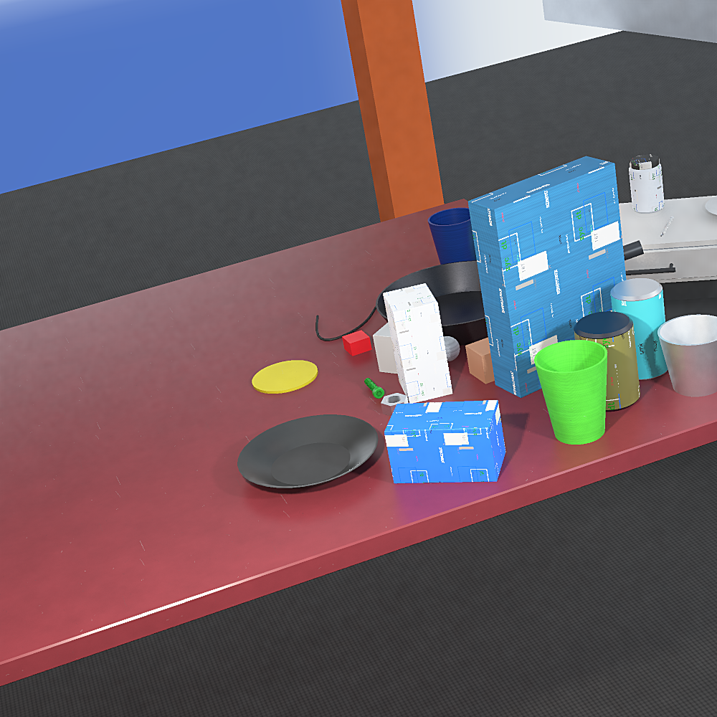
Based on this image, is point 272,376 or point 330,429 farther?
point 272,376

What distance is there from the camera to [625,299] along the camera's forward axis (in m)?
1.72

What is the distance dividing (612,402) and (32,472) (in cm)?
78.5

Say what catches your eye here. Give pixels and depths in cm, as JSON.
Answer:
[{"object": "box", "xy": [445, 442], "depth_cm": 159.8}, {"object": "cup", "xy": [691, 359], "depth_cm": 167.3}]

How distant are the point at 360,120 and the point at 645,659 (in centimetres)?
398.2

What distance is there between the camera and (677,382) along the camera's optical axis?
1709 millimetres

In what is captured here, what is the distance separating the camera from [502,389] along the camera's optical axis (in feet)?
5.96

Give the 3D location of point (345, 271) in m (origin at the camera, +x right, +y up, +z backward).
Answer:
(-0.023, 0.149, -2.309)

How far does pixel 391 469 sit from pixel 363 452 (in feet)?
0.24

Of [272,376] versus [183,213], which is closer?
[272,376]

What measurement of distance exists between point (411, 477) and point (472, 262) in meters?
0.59

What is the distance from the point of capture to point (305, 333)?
6.890ft

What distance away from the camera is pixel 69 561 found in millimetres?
1614

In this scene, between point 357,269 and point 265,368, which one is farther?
point 357,269

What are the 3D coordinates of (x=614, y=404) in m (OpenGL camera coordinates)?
(0.323, -0.057, -1.699)

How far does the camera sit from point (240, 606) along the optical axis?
2798 millimetres

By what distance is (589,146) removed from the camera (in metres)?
5.12

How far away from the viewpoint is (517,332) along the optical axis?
1.75 meters
